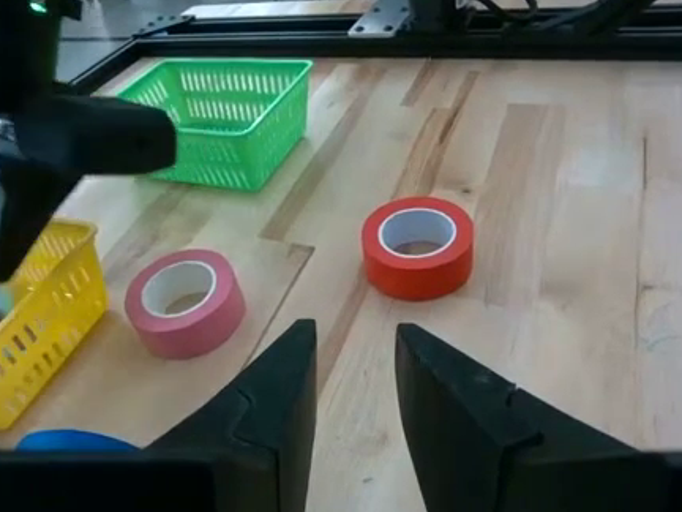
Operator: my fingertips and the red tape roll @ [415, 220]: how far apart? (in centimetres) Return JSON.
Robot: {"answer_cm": 19.8}
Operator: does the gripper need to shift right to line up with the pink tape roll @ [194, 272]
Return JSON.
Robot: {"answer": false}
